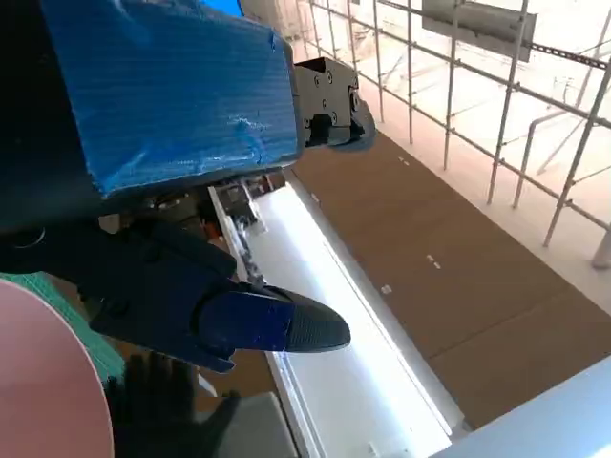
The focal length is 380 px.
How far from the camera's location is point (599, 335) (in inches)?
72.62

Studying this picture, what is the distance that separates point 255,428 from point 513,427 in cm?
93.0

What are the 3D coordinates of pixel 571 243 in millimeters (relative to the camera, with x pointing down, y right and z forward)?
(81, 1741, 2417)

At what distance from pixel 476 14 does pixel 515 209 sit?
1417mm

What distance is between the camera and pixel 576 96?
7.831ft

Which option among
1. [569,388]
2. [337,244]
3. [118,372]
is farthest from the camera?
[337,244]

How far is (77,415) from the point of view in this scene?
12.36 inches

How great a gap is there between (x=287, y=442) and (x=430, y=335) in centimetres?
98.5

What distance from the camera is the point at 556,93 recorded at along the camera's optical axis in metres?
2.484

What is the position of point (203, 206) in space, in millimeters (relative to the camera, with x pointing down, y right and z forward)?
(-191, -773, 2881)

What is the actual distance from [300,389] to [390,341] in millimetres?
578

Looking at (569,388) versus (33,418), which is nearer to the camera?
(33,418)

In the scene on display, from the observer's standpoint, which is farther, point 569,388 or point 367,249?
point 367,249

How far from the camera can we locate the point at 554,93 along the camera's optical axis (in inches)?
98.39

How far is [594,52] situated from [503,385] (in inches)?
77.51

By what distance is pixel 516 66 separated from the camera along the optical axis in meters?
2.635

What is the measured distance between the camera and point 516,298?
81.19 inches

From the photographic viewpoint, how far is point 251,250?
112.19 inches

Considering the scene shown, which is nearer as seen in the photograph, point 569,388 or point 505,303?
point 569,388

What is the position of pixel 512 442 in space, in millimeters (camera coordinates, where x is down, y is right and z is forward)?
(510, 502, 895)

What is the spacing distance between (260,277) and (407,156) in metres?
1.572

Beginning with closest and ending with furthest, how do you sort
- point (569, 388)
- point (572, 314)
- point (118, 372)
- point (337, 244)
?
point (118, 372)
point (569, 388)
point (572, 314)
point (337, 244)

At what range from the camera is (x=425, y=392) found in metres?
1.895
